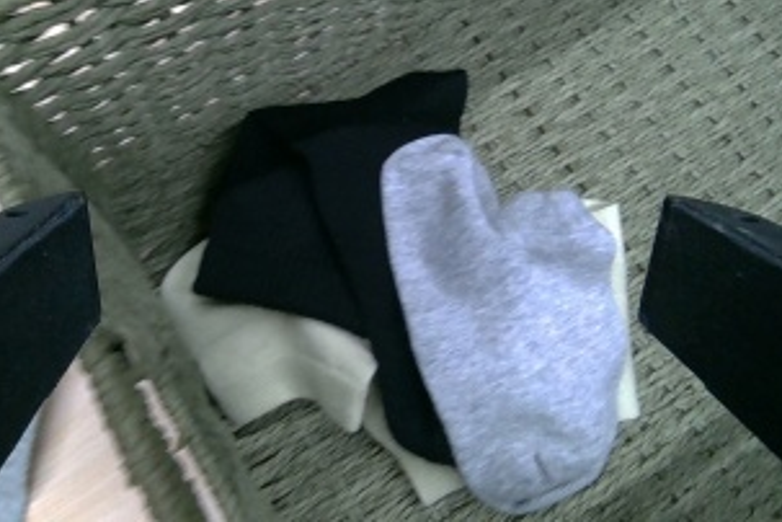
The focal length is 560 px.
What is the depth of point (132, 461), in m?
0.11
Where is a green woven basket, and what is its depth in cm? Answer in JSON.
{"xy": [654, 27], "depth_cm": 27.2}
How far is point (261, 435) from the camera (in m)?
0.22
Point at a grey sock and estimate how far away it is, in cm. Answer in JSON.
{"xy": [517, 334], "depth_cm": 18.0}
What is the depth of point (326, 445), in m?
0.22
